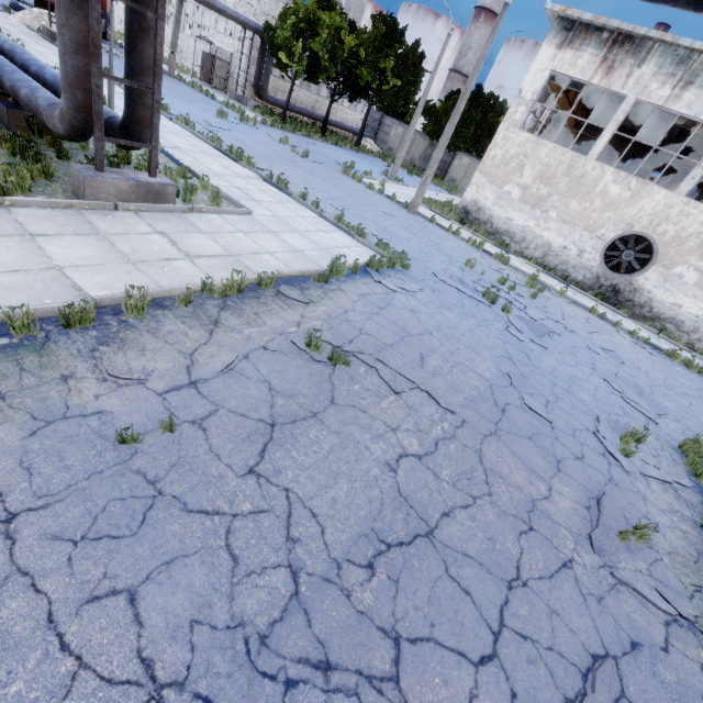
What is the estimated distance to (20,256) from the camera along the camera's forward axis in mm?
4977

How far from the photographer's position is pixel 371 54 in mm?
29125

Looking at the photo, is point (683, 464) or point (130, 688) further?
point (683, 464)

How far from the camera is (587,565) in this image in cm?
434

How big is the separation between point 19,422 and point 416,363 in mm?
5511

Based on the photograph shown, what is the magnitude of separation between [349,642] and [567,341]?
11.1 meters

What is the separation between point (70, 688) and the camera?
2135mm

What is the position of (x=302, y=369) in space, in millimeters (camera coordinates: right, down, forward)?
(-735, 273, 5285)

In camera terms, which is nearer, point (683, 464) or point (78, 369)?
point (78, 369)

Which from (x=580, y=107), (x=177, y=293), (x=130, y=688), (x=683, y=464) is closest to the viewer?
(x=130, y=688)

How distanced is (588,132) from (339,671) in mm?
37977

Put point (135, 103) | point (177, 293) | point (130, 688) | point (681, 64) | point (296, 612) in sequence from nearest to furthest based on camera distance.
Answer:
point (130, 688)
point (296, 612)
point (177, 293)
point (135, 103)
point (681, 64)

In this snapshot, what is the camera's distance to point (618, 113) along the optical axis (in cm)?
1614

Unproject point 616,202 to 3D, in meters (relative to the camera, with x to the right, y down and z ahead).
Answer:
(12.84, -7.21, 17.02)

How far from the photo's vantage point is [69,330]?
4270mm

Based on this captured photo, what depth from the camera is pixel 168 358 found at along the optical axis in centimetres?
445

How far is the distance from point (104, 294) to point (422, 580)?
17.1 ft

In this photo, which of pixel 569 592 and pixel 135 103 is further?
pixel 135 103

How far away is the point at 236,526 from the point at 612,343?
14.1m

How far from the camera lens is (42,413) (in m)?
3.37

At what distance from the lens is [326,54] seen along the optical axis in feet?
86.5

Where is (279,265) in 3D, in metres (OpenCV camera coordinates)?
(-1.60, -1.92, 7.82)

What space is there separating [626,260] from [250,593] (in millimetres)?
21697
